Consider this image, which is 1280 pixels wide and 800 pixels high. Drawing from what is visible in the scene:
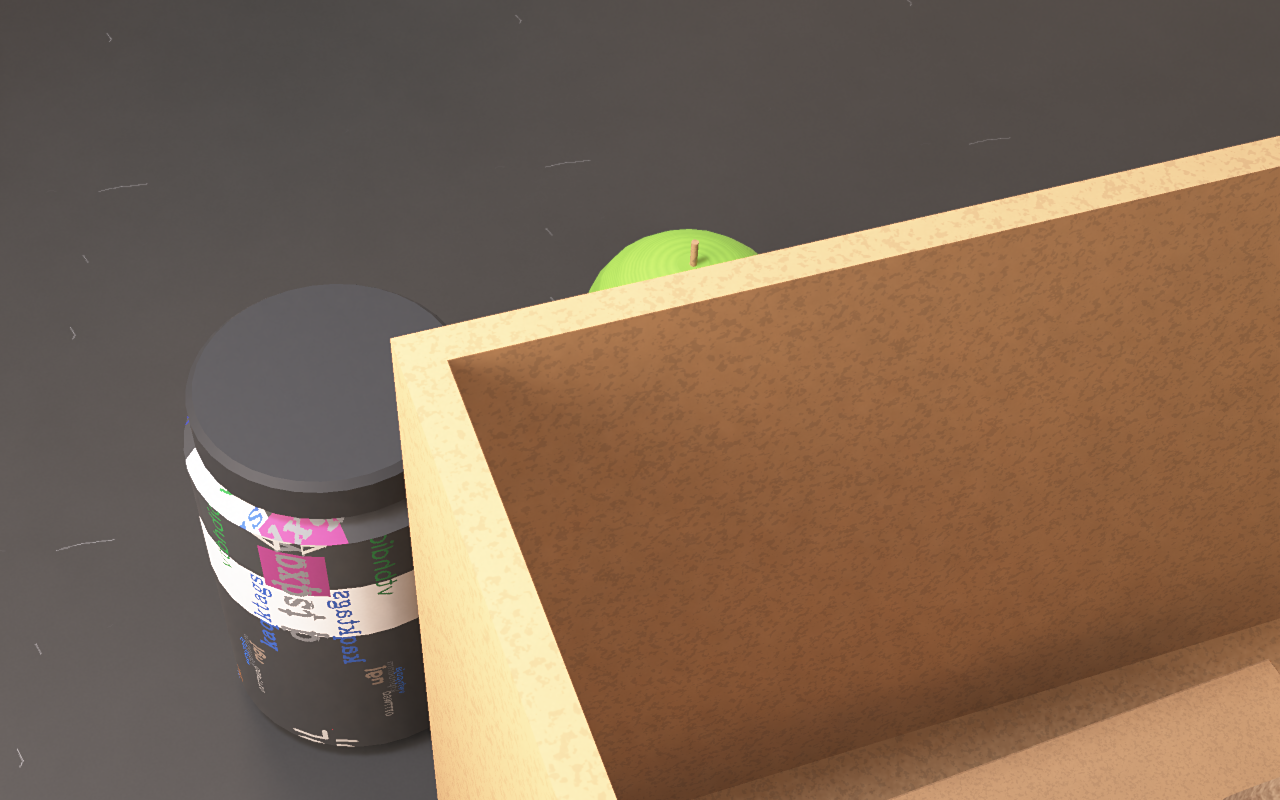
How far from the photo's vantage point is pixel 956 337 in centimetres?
40.6

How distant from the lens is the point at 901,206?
0.716m

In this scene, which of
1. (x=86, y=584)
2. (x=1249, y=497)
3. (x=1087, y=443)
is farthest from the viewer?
(x=86, y=584)

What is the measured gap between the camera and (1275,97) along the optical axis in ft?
2.531

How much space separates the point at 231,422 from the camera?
1.508 ft

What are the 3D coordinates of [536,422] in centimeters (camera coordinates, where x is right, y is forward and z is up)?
(-2.2, 37.6, -0.5)

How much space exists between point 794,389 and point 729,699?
0.422 feet

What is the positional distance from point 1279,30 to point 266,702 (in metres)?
0.553

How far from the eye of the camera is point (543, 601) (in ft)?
1.399

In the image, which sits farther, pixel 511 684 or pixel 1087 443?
pixel 1087 443

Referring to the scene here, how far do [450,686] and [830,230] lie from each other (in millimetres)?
354

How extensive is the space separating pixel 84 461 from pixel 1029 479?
33.2 cm

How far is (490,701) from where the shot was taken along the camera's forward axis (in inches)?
13.36

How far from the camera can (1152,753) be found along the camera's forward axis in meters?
0.521

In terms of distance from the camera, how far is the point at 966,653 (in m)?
0.523

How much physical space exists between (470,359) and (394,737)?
216mm

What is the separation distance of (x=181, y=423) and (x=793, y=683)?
0.253m

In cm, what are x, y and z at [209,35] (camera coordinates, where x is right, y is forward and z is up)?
(-18.9, 77.4, 16.0)

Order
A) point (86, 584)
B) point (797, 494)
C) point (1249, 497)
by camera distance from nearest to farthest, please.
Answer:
point (797, 494) < point (1249, 497) < point (86, 584)

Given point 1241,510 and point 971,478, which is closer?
point 971,478

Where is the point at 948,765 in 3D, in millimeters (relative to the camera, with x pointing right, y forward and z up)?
(95, 542, -113)

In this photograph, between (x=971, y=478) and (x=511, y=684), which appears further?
(x=971, y=478)

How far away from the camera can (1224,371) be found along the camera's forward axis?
457 mm
